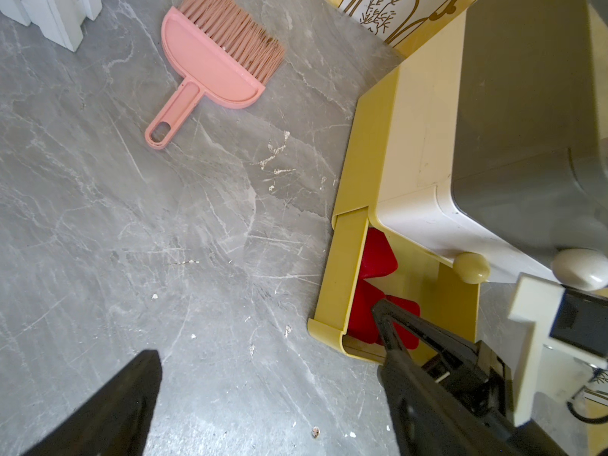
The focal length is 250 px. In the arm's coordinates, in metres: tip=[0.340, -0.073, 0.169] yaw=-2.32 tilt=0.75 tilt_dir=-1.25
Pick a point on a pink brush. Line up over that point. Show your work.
Pink brush: pixel (216, 67)
Spot straight below the gripper: (198, 306)
Error right in the image ≈ 0.009 m
Error up in the image ≈ 0.238 m
Image right, in the arm's axes = (cos(yaw), sin(yaw)) = (cos(-2.32), sin(-2.32)) = (-0.681, -0.732)
Image up, in the arm's axes = (-sin(yaw), cos(yaw)) = (0.732, -0.681)
Move = error right · image right + error up · image up = 0.009 · (-0.681, -0.732) + 0.238 · (0.732, -0.681) = (0.168, -0.169) m
Goal = tip + move = (0.340, -0.073) + (0.168, -0.169) = (0.508, -0.242) m
Length of the move = √(0.168² + (-0.169)²) = 0.238 m
Already lined up (within 0.02 m)? 0.238 ≥ 0.02, so no
